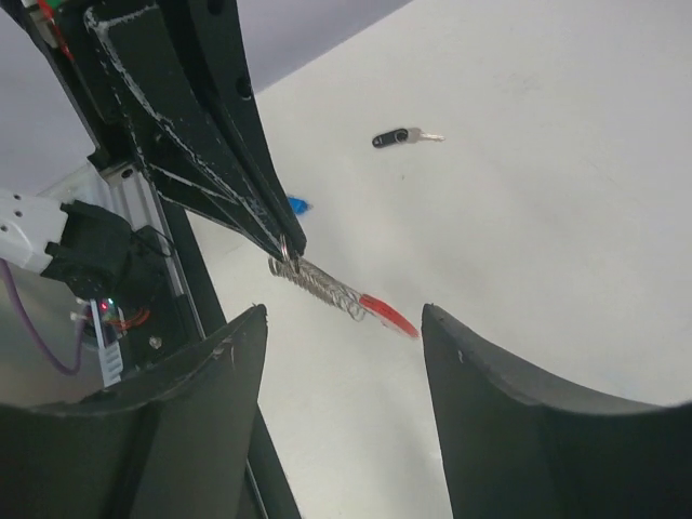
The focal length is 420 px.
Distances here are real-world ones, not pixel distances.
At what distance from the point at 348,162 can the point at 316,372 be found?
0.27 meters

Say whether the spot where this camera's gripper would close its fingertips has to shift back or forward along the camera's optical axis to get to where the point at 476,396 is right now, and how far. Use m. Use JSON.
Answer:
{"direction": "back", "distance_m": 0.062}

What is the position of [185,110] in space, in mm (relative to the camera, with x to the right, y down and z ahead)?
(-63, -60, 163)

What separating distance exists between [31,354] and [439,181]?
57.2cm

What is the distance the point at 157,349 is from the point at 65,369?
0.417 feet

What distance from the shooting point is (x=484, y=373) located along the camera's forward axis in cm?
8.5

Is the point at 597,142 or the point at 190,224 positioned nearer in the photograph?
the point at 597,142

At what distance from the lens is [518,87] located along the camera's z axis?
1.749 ft

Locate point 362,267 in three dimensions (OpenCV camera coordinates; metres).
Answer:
(0.018, 0.003, 0.477)

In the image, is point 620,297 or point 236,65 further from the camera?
point 620,297

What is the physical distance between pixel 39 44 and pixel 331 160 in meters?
0.42

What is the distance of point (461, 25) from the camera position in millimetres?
613

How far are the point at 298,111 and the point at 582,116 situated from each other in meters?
0.38

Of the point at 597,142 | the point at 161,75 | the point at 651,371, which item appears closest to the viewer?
the point at 161,75

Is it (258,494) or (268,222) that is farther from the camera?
(258,494)

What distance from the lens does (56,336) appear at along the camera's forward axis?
55.6 centimetres

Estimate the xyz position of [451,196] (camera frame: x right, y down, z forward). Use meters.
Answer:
(0.121, -0.080, 0.488)

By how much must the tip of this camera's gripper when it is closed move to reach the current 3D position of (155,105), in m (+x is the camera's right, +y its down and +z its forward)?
(-0.069, -0.076, 0.005)

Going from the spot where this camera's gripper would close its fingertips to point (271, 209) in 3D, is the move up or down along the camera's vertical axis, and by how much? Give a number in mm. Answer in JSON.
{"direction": "up", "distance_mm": 44}

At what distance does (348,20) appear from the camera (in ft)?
2.40

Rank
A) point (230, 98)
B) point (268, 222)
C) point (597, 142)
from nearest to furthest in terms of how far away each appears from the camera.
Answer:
point (230, 98)
point (268, 222)
point (597, 142)

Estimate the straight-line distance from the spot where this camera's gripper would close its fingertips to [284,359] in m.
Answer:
0.32

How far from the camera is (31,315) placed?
585 millimetres

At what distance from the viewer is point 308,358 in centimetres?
44.6

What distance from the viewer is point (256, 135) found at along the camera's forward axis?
0.19 m

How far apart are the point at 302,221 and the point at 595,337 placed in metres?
0.34

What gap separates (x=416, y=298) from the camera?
0.44 metres
